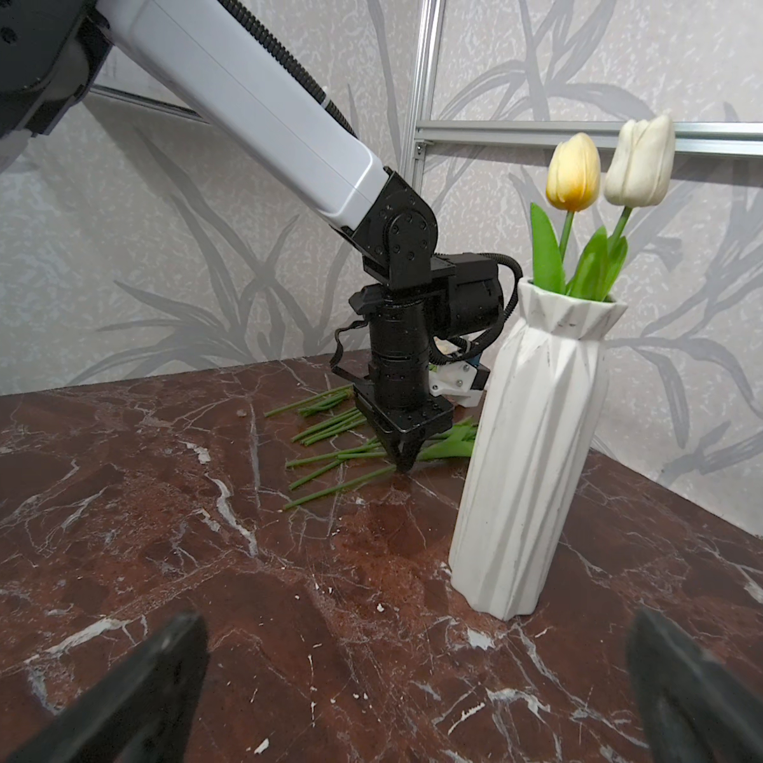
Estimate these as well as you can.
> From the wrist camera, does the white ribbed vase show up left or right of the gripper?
right
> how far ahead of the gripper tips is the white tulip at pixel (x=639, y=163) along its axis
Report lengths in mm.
196 mm
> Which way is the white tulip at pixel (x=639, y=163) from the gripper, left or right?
right
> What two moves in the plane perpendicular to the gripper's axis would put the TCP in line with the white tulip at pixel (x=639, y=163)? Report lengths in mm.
right by 127 mm, up by 83 mm
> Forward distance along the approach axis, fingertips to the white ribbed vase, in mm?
182 mm
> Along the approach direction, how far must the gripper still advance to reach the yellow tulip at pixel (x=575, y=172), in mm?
247 mm
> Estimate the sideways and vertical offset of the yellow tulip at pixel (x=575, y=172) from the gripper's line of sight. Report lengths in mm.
right by 110 mm, up by 77 mm
